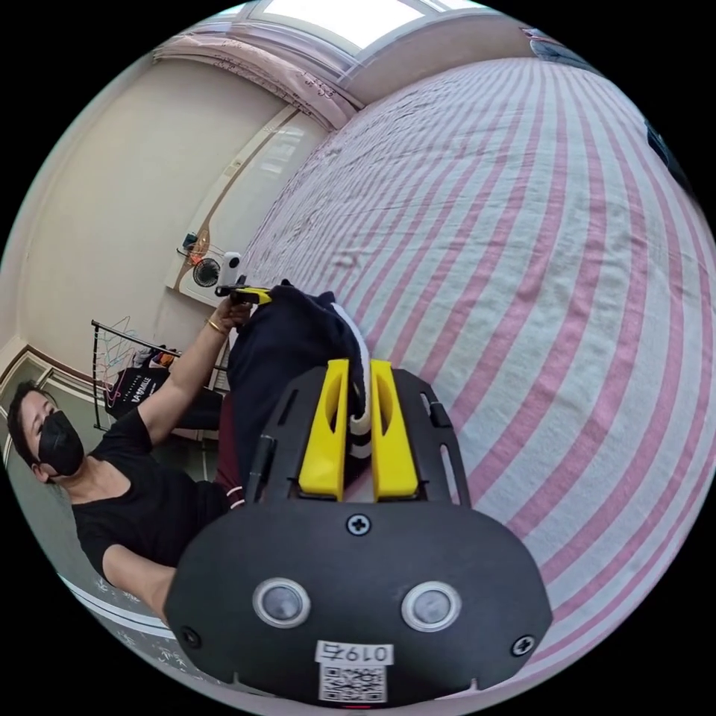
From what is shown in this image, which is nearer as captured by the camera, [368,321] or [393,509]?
[393,509]

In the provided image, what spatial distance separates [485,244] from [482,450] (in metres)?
0.167

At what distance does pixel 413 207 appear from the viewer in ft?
0.767

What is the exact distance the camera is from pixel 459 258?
165 millimetres

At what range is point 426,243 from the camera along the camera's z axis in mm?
199

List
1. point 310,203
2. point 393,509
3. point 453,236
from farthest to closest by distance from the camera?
point 310,203 → point 453,236 → point 393,509

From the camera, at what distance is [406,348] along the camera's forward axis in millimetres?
185

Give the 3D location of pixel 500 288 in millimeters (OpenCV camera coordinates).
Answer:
(106, -57, 132)

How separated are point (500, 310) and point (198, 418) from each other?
1.559 metres

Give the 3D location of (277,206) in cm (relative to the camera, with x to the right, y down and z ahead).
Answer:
(-69.4, -130.0, 136.8)

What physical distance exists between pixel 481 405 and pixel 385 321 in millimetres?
126

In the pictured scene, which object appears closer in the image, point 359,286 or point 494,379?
point 494,379

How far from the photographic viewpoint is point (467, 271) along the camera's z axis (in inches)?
6.17

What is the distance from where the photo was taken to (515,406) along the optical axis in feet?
0.353

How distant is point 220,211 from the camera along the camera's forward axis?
1.276 metres

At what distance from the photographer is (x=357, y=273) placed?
278 millimetres

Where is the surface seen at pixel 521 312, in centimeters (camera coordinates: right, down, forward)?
(11.2, -3.5, 11.7)

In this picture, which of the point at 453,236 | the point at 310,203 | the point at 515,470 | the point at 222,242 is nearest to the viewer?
the point at 515,470

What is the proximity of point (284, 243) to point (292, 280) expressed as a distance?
41.8cm

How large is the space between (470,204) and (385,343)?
0.181 metres

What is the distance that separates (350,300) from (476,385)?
0.634ft

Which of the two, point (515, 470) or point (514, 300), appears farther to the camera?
point (514, 300)

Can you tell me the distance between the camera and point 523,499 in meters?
0.084
